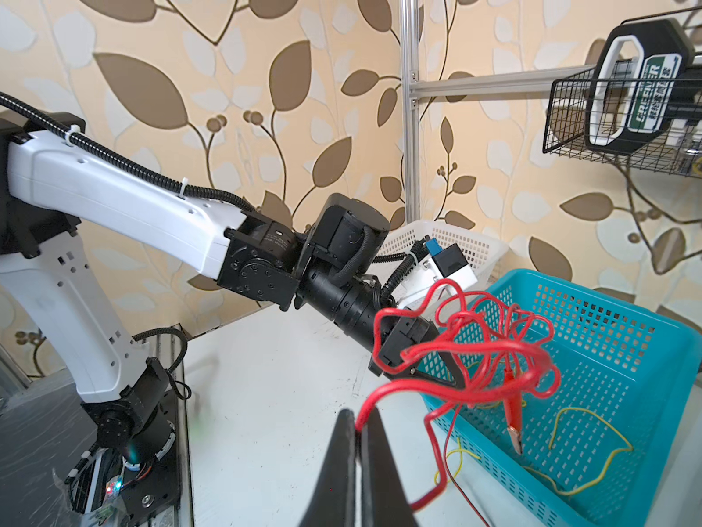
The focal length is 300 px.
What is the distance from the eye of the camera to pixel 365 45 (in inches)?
28.25

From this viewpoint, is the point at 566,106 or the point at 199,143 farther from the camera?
the point at 199,143

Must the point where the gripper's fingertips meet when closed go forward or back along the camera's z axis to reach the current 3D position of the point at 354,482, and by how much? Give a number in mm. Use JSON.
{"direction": "back", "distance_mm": 28}

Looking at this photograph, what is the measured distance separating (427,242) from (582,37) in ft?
1.49

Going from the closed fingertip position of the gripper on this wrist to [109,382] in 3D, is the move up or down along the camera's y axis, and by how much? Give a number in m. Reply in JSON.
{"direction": "down", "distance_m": 0.085}

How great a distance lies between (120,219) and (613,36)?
547mm

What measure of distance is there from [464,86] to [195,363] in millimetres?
809

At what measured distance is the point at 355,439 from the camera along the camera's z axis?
80mm

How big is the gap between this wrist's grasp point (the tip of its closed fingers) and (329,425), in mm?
427

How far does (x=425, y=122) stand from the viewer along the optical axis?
810 mm

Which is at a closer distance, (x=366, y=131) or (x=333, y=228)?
(x=333, y=228)

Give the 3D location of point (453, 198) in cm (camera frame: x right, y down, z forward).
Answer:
(28.7, -16.9, 80.8)

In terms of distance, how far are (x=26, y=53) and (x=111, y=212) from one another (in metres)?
0.45

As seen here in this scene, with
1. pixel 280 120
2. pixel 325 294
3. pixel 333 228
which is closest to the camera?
pixel 333 228

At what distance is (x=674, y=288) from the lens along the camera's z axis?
46.1 centimetres

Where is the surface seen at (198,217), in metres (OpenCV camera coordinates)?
(-0.140, -0.040, 0.274)

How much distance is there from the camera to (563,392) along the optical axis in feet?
1.52

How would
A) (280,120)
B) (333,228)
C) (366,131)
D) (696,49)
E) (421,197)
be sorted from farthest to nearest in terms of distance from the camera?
(421,197) → (366,131) → (280,120) → (696,49) → (333,228)

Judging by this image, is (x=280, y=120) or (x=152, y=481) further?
(x=280, y=120)

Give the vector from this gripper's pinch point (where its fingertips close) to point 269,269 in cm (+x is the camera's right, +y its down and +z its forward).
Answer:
(-7.8, -4.3, 18.7)

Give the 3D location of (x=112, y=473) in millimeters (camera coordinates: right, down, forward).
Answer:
(-342, 281, 438)

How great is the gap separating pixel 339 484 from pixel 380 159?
0.86 meters

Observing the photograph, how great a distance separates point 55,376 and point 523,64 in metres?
1.11

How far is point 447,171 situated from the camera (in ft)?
2.62

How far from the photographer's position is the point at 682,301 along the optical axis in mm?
459

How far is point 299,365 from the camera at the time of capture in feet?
1.92

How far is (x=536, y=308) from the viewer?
0.56m
